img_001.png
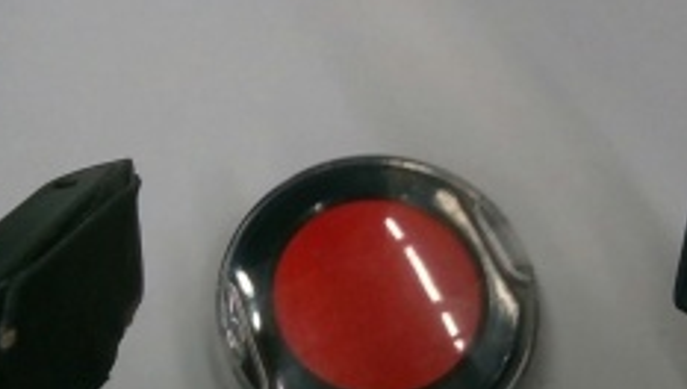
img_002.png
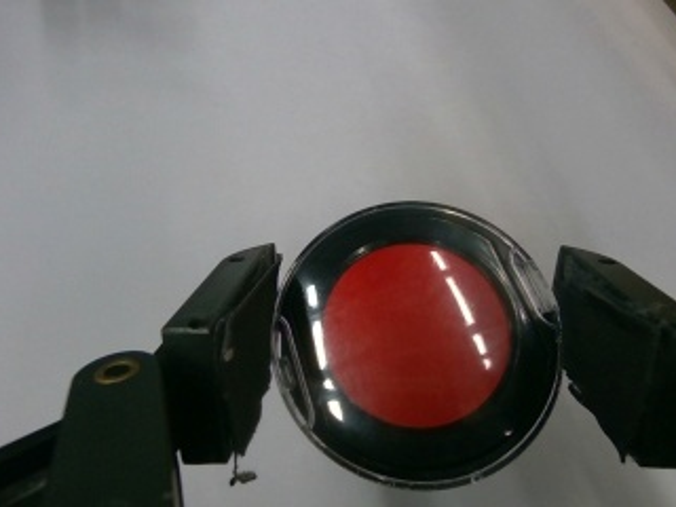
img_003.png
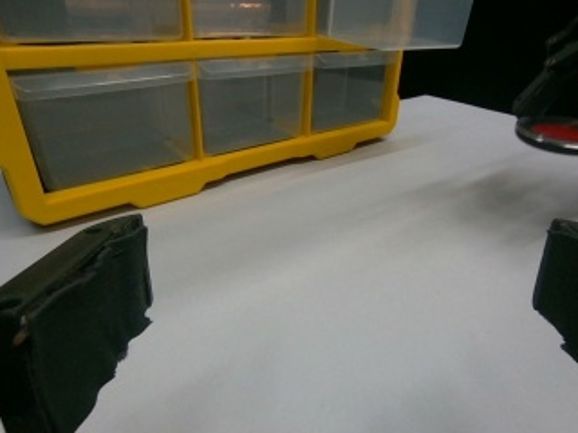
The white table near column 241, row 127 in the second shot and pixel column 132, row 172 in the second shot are 5.2 cm apart.
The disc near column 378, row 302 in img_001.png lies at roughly 12.3 cm from the camera.
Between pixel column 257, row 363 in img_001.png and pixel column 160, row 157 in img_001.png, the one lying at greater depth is pixel column 160, row 157 in img_001.png.
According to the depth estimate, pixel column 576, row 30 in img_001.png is 17.3 cm from the camera.
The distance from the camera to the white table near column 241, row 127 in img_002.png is 21.6 cm.
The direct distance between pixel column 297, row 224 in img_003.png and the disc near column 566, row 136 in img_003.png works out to 19.6 cm.
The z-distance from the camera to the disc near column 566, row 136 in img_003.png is 25.5 cm.
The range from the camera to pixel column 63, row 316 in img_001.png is 7.4 cm.
